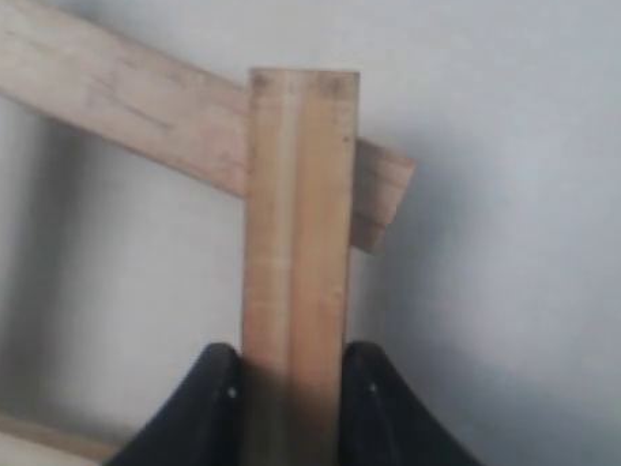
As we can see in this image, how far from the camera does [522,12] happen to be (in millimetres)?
134

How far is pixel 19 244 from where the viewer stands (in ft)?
0.484

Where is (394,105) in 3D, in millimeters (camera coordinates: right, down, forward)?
(17, -26, 138)

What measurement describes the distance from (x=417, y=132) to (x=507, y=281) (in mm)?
36

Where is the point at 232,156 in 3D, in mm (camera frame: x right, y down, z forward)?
(-12, -12, 106)

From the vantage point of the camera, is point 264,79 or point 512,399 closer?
point 264,79

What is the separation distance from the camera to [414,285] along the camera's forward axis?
14.2cm

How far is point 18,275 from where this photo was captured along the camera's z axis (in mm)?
148

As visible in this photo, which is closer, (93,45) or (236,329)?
(93,45)

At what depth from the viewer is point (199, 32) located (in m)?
0.139

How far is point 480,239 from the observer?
0.140 meters

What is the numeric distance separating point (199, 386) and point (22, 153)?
0.082 metres

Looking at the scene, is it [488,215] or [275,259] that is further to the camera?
[488,215]

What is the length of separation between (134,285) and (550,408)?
0.092m

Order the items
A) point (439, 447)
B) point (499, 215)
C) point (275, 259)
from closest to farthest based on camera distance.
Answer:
1. point (439, 447)
2. point (275, 259)
3. point (499, 215)

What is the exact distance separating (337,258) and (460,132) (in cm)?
5.5

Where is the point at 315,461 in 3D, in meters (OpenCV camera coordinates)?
(0.001, 0.027, 0.080)

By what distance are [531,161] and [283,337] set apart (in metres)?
0.069

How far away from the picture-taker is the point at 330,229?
0.314 ft

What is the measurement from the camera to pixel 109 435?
0.151m

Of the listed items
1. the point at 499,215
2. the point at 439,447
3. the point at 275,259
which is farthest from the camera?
the point at 499,215

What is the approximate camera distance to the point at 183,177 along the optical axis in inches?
5.63
